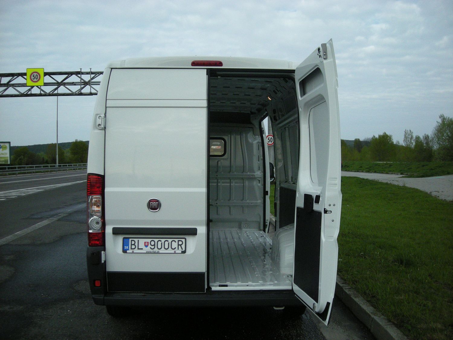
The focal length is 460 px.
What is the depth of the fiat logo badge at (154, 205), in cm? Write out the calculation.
Opposite edges: (146, 205), (161, 205)
Actual size ≈ 11.9 cm
Size in pixels = 161 - 146 = 15 px
Distance = focal length × actual size / size in pixels = 460 × 11.9 / 15 = 364.9 cm
